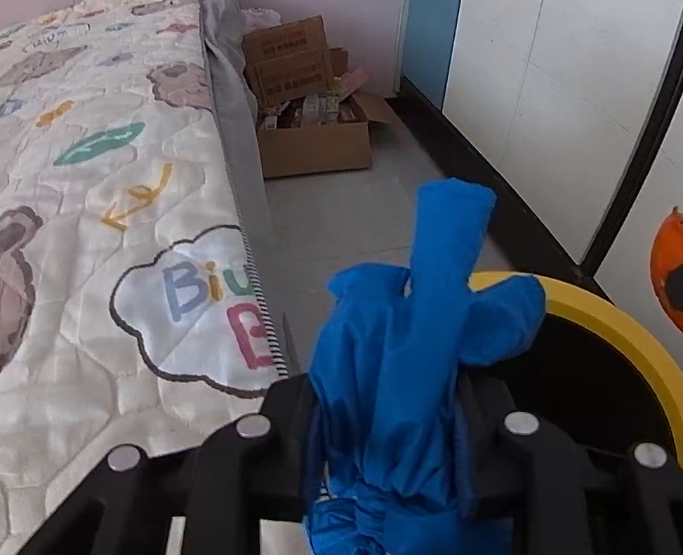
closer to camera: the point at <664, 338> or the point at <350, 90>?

point at <664, 338>

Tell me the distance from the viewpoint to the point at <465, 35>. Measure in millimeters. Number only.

1058

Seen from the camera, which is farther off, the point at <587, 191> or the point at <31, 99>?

point at <587, 191>

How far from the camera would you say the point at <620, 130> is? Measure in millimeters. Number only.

635

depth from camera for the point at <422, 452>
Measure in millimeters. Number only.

86

